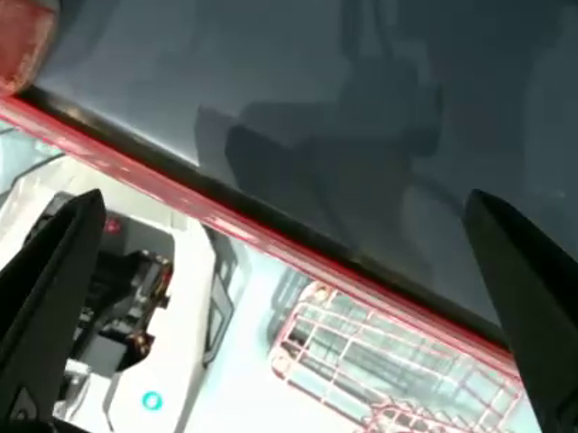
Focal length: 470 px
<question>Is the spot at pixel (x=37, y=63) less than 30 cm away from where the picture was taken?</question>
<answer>Yep.</answer>
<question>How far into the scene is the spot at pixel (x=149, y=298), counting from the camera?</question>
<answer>101 cm.</answer>
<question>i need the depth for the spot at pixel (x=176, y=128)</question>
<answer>23 cm.</answer>
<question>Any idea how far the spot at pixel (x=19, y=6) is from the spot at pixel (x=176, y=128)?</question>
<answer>8 cm.</answer>
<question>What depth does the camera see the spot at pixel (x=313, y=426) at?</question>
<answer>124 cm.</answer>
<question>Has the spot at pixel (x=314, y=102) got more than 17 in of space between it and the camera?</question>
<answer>Nope.</answer>
